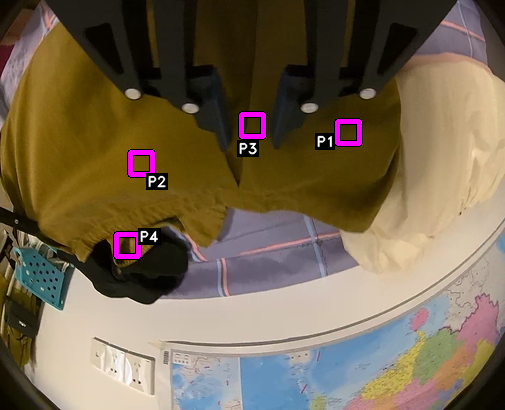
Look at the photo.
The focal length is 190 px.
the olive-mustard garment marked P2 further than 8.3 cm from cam Yep.
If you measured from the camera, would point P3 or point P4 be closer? point P3
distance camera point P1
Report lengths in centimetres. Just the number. 10.9
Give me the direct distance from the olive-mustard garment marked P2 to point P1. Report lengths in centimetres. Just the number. 14.5
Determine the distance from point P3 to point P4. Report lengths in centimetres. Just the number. 23.2
